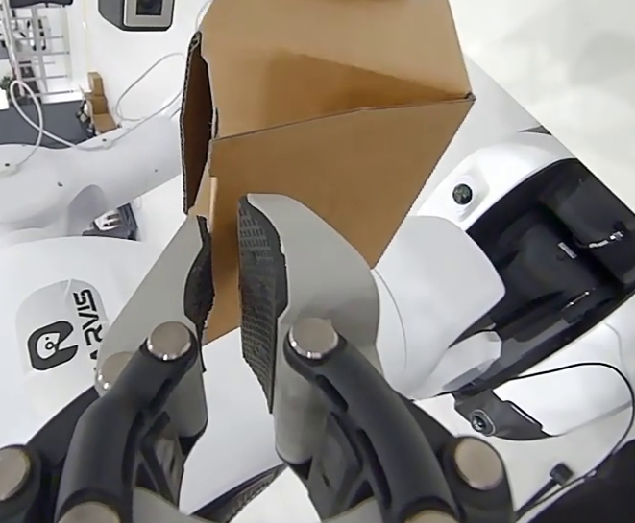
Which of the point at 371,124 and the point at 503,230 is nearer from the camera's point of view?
the point at 371,124

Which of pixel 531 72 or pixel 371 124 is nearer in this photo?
pixel 371 124

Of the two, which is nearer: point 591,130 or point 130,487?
point 130,487

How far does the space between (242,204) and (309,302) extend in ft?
0.119

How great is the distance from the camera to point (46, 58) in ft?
15.115

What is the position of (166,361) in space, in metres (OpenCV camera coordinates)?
(-0.029, 0.019, 0.086)

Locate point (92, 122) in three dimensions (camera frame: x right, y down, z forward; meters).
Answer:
(-2.100, -1.276, 4.019)

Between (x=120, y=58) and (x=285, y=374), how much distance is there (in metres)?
4.457

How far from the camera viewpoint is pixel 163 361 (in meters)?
0.086

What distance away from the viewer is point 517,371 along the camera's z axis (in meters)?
1.078

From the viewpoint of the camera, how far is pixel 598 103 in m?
0.487

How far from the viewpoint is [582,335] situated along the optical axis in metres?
0.938

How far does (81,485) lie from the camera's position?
0.063 metres

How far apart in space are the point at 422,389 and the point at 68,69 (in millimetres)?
5553

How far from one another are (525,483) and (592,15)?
155.7 centimetres

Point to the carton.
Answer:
(337, 123)

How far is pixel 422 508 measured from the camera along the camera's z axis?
66 millimetres

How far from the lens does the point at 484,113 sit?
134.6 cm
